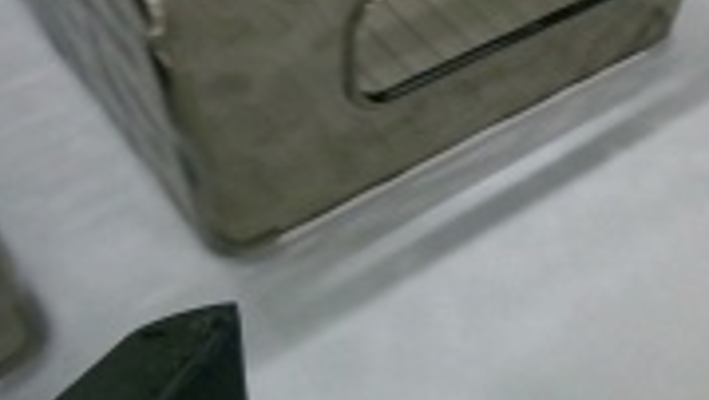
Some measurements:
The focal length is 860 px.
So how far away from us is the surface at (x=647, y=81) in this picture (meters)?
0.239 m

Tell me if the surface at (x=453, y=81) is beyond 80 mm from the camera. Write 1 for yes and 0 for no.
1

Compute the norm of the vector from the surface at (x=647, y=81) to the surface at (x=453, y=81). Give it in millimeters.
73 mm

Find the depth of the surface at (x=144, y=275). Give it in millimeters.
200 mm

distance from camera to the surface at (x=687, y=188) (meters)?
0.214 m

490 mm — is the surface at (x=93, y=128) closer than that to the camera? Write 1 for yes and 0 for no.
1

